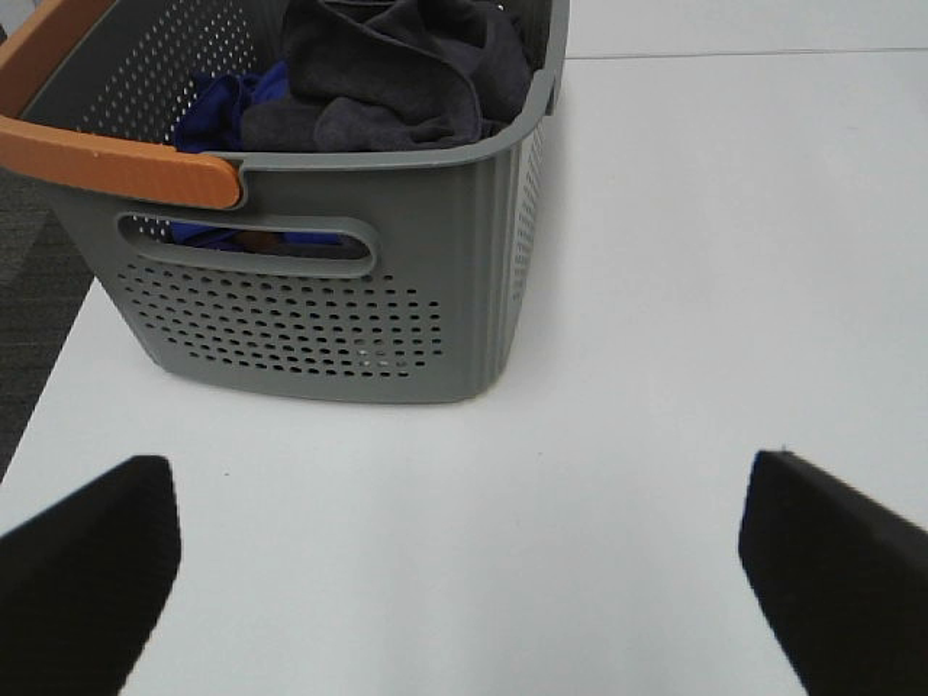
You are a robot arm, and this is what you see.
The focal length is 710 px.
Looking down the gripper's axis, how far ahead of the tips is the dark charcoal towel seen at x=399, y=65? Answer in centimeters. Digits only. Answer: 37.4
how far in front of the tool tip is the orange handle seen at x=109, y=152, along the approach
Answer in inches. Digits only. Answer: 7.8
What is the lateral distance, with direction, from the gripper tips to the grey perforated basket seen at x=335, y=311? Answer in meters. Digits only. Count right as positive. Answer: -0.060
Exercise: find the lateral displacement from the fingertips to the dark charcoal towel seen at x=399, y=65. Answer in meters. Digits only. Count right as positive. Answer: -0.033
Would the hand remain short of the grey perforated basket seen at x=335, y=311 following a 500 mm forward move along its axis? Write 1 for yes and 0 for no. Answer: 0
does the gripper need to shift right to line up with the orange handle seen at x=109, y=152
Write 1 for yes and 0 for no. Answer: 0
